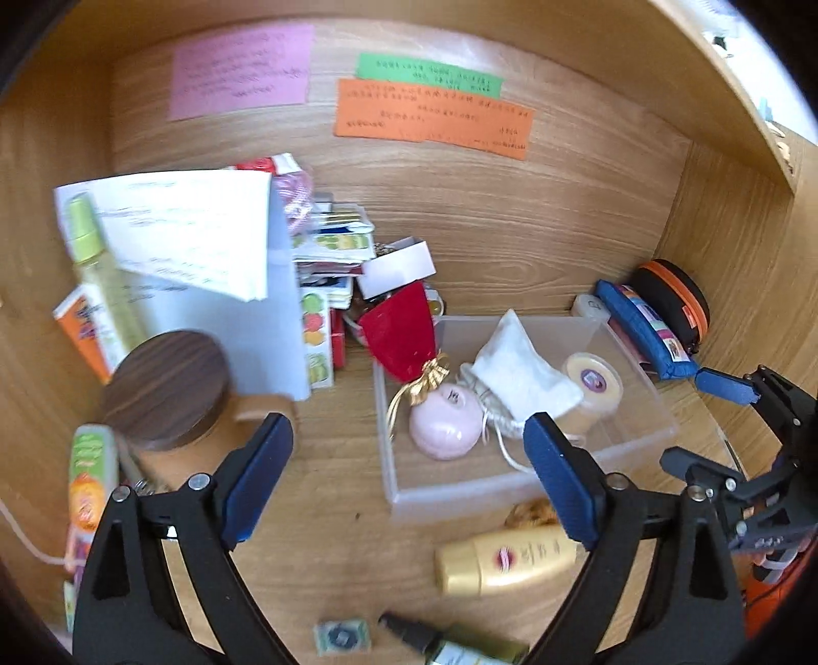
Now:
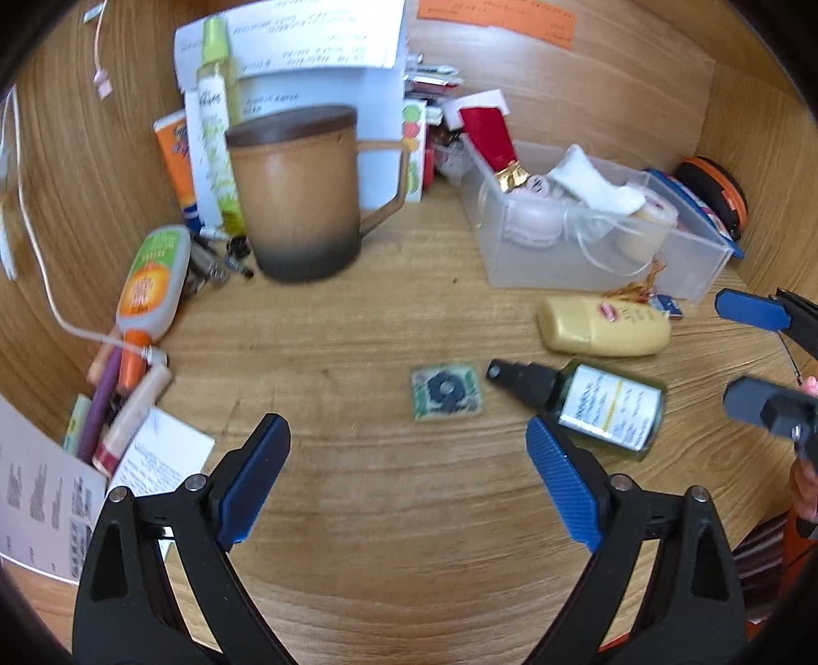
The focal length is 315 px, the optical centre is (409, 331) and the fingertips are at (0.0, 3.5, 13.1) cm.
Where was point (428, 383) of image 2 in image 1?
[328, 633]
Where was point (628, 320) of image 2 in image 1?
[527, 562]
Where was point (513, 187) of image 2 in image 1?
[428, 393]
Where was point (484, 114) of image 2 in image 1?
[396, 302]
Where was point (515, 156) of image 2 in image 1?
[434, 348]
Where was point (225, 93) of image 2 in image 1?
[105, 302]
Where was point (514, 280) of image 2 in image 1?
[414, 516]
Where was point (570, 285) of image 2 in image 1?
[478, 510]
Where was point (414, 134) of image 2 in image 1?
[317, 326]
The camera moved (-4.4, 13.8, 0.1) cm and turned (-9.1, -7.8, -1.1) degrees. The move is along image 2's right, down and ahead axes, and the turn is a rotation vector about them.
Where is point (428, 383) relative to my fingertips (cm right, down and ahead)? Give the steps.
Same point in image 1: (328, 633)
Lens distortion: too large to triangulate
Depth by eye ≈ 15.2 cm
Right of the camera = (x - centre x) × depth / focal length = (428 - 409) × 15.2 / 315 = 0.9 cm
Down from the camera = (y - centre y) × depth / focal length = (383 - 331) × 15.2 / 315 = 2.5 cm
From the fingertips = (right, down, depth) - fingertips = (0.9, 2.5, 15.2) - (0.0, 3.5, 13.1) = (0.9, -1.0, 2.1) cm
Between the fingers? no
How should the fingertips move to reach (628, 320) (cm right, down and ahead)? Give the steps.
Same point in image 1: (527, 562)
Lens distortion: too large to triangulate
Depth by eye ≈ 17.0 cm
Right of the camera ≈ 14.3 cm
Down from the camera ≈ -0.7 cm
From the fingertips = (right, down, depth) - fingertips = (14.3, -0.7, 17.0) - (0.0, 3.5, 13.1) = (14.3, -4.2, 3.9) cm
Between the fingers? no
